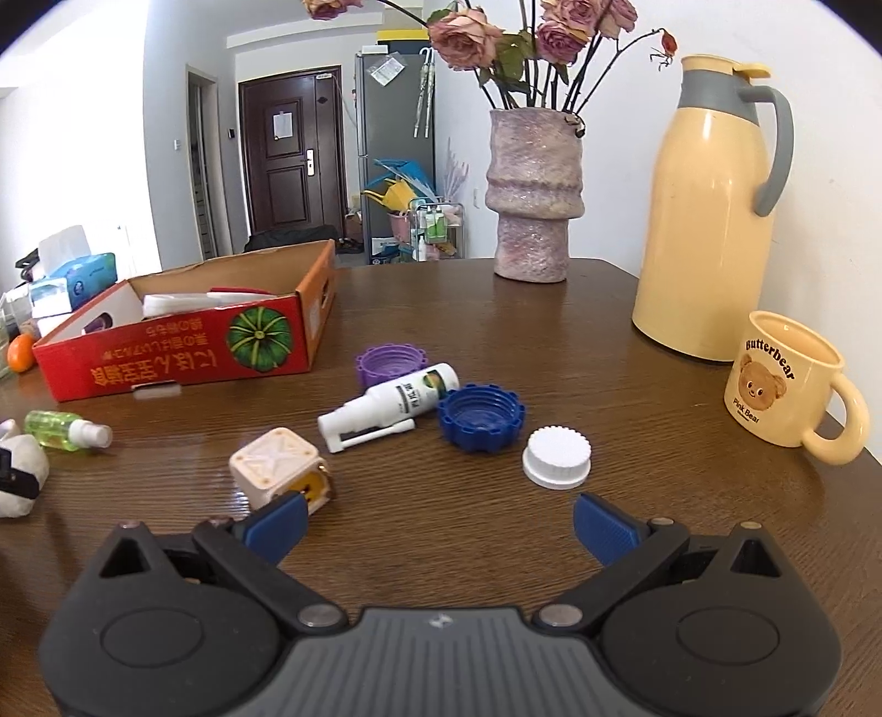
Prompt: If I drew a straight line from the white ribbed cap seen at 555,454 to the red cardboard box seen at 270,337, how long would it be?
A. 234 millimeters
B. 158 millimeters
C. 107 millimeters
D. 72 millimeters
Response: A

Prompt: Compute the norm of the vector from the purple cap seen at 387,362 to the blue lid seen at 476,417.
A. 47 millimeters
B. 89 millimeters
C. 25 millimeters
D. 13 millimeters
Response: B

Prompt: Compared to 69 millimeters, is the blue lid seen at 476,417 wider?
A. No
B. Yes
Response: A

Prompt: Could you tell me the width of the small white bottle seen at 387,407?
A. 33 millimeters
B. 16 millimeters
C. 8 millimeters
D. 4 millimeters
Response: A

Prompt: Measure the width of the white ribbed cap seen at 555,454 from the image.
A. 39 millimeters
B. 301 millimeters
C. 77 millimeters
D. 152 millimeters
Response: A

